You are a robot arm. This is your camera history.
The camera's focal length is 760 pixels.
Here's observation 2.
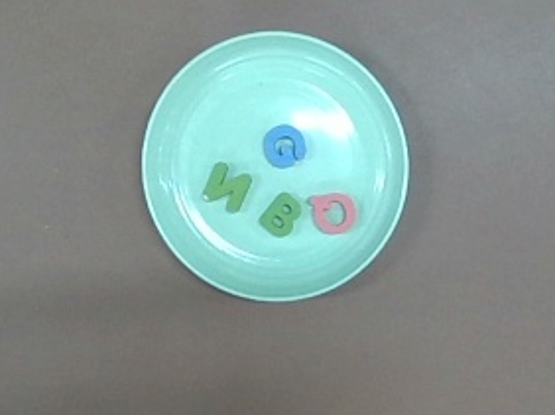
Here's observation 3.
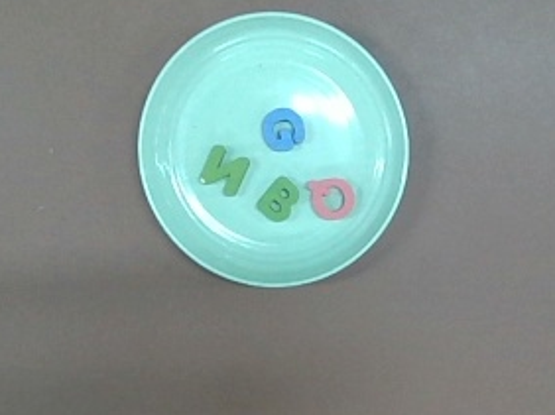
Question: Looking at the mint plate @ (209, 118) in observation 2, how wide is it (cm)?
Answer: Just about 19.8 centimetres.

